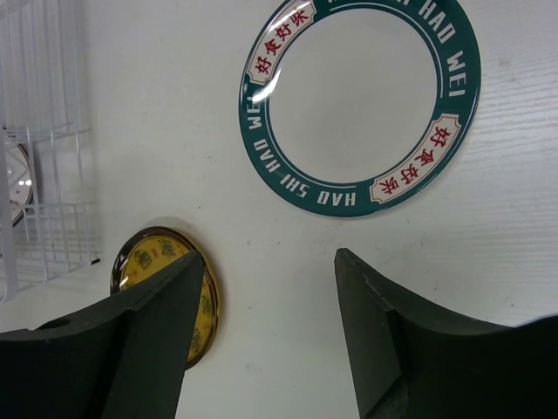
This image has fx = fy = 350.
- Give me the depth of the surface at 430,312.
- I'd say 7.8cm.
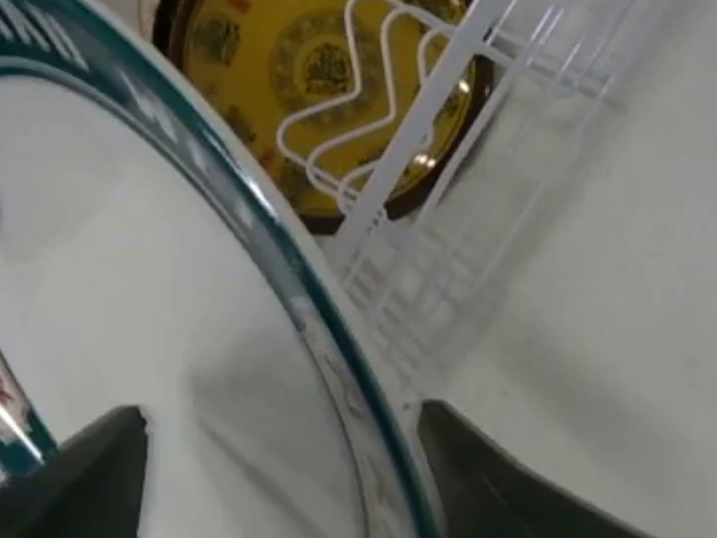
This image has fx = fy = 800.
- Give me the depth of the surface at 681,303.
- I'd say 29.8cm.
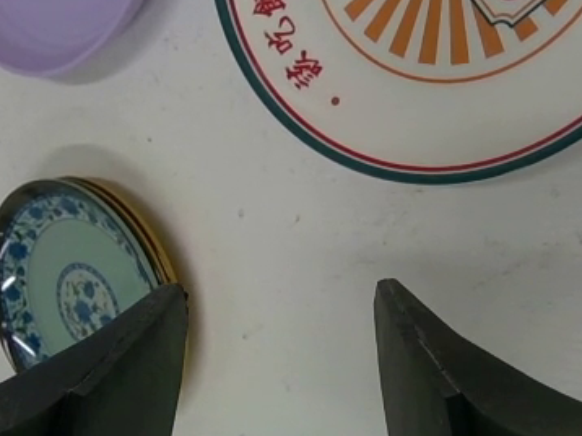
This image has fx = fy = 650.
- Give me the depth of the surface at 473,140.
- I'd say 21.6cm.
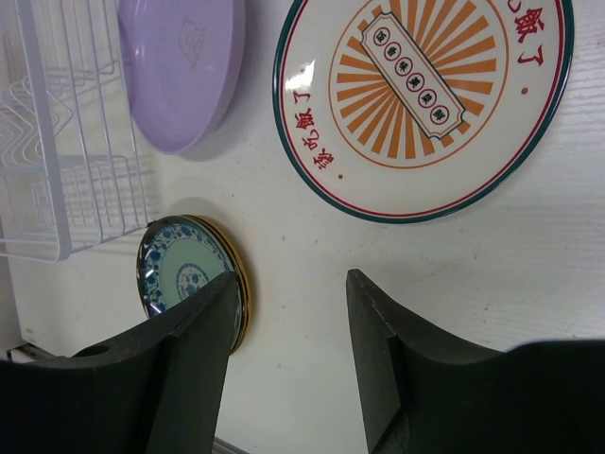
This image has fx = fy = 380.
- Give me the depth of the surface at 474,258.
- I'd say 23.8cm.
